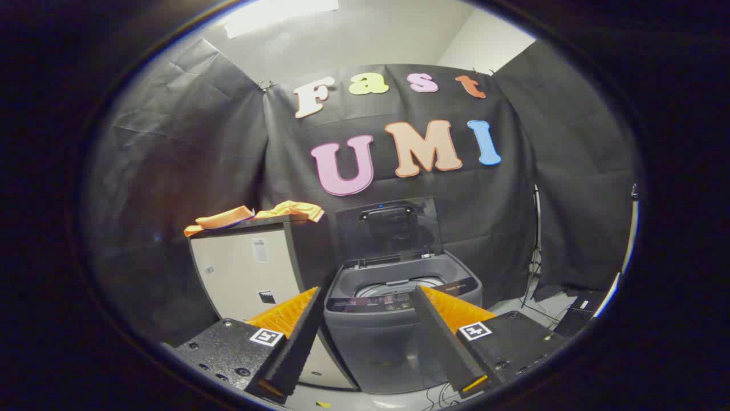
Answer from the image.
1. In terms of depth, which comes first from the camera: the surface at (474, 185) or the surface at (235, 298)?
The surface at (474, 185) and the surface at (235, 298) differ in depth, and the closer of them is the surface at (235, 298).
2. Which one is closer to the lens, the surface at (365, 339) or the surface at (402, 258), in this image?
Of the surface at (365, 339) and the surface at (402, 258), the one in front from the camera's view is the surface at (365, 339).
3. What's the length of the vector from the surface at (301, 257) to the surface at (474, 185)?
The 3D distance between the surface at (301, 257) and the surface at (474, 185) comes to 84.2 centimeters.
